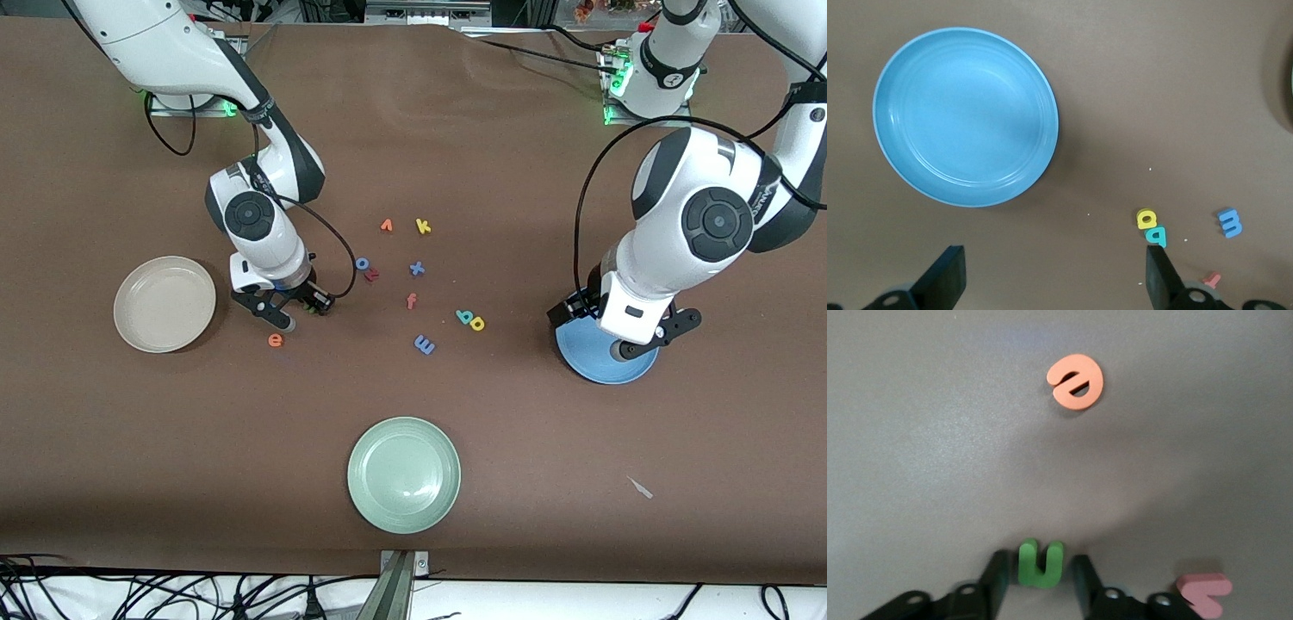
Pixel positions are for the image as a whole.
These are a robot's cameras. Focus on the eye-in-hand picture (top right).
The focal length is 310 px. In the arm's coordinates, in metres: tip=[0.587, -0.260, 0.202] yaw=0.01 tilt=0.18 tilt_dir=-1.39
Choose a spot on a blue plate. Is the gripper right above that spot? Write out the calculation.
Blue plate: pixel (916, 165)
Going straight down, the gripper lands at: (1061, 142)
Gap right in the image: about -0.166 m
Gap up in the image: about -0.018 m
Image right, in the arm's axes = (cos(yaw), sin(yaw)) = (cos(0.01), sin(0.01)) = (1.000, 0.010)
Image up, in the arm's axes = (-sin(yaw), cos(yaw)) = (-0.010, 1.000)
Move = gap right * image right + gap up * image up = -0.166 * (1.000, 0.010) + (-0.018) * (-0.010, 1.000) = (-0.166, -0.020) m
Goal = tip + move = (0.587, -0.260) + (-0.166, -0.020) = (0.421, -0.280) m
Length of the move = sqrt((-0.166)^2 + (-0.020)^2) = 0.167 m
Lined up (within 0.02 m)? 0.167 >= 0.02, so no
